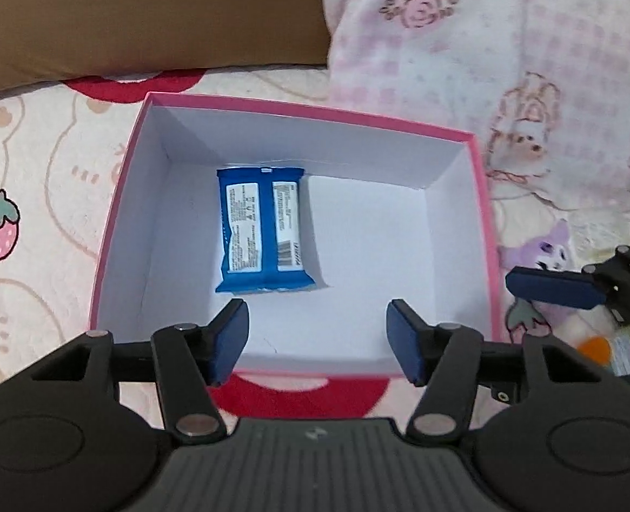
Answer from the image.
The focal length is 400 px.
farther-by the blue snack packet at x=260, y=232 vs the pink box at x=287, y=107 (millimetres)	48
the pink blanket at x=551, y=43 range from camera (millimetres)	315
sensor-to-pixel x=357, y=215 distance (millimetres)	404
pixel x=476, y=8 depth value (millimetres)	292
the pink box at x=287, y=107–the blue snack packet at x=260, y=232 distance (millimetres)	112
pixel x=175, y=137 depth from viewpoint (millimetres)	344
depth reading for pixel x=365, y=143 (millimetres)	348
